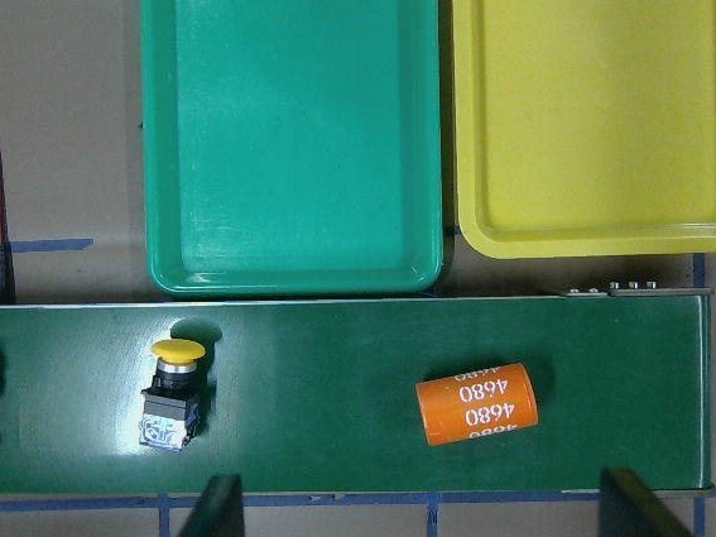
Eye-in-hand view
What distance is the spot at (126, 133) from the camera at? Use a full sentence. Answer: The distance from the camera to the spot at (126, 133) comes out to 20.9 in.
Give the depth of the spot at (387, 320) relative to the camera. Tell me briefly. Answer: The scene depth at the spot at (387, 320) is 17.9 in.
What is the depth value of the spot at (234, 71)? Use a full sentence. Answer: The range from the camera to the spot at (234, 71) is 20.5 in.
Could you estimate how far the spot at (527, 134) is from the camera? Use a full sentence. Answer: Seen from the camera, the spot at (527, 134) lies at a depth of 20.0 in.
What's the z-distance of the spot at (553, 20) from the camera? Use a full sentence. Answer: Judging by eye, the spot at (553, 20) is 19.9 in from the camera.
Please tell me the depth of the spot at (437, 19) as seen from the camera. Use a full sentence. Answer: Measured from the camera, the spot at (437, 19) is 19.4 in away.
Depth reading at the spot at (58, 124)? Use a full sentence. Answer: The distance from the camera to the spot at (58, 124) comes out to 21.1 in.
